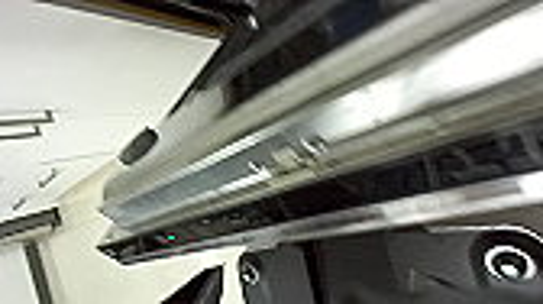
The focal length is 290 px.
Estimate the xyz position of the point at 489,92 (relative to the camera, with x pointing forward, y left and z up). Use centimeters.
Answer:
(18.6, -13.9, 3.8)

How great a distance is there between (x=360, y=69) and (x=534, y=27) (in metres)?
0.095

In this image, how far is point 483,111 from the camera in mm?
190

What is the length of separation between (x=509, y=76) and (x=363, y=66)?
86 mm

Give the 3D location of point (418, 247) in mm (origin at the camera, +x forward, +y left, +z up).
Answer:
(506, -256, -166)

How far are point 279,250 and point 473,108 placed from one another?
1.948ft

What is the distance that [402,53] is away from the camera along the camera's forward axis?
7.83 inches

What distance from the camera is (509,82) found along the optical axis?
0.179 metres

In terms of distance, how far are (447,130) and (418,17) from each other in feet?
0.257

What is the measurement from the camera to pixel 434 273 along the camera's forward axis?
489mm

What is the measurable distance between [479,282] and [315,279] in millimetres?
327

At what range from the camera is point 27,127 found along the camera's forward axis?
2.812 feet

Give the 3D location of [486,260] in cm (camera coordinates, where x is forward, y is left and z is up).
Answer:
(43.5, -32.2, -16.2)

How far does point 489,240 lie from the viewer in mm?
436

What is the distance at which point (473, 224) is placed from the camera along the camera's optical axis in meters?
0.462

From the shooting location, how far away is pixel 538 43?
16.3 cm

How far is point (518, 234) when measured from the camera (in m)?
0.417

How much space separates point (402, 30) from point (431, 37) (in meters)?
0.019
